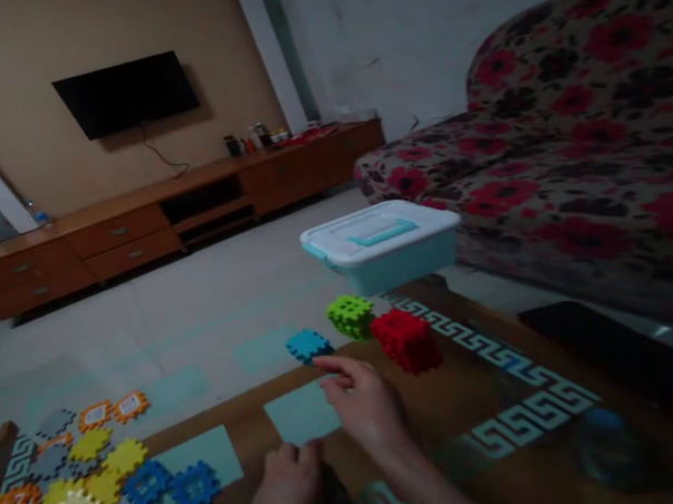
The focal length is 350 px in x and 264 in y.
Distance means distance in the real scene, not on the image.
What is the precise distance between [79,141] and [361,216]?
5.816 feet

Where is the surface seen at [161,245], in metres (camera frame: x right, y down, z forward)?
(-0.948, -0.028, 1.810)

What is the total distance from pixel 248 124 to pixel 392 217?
186.7 cm

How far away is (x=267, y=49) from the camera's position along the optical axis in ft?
6.645

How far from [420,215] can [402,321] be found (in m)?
0.312

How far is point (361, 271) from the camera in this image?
2.159 ft

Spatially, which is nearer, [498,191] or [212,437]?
[212,437]

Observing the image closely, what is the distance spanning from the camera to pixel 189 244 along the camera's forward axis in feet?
6.384

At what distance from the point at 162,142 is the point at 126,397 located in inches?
75.51

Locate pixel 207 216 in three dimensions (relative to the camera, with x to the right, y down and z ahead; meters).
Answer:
(-0.705, -0.255, 1.889)

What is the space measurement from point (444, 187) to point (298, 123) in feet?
5.470

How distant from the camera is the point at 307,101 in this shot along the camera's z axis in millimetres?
2431

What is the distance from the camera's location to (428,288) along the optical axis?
33.84 inches

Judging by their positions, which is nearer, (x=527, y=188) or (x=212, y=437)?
(x=212, y=437)

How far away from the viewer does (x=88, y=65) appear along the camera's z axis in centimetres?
139.6

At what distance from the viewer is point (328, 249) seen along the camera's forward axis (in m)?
0.676

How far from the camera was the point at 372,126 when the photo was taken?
238.3cm

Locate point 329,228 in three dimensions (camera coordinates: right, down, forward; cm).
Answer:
(-1.6, -6.4, 75.9)

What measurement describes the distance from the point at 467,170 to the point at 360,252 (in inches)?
31.52

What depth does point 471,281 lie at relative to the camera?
4.507ft
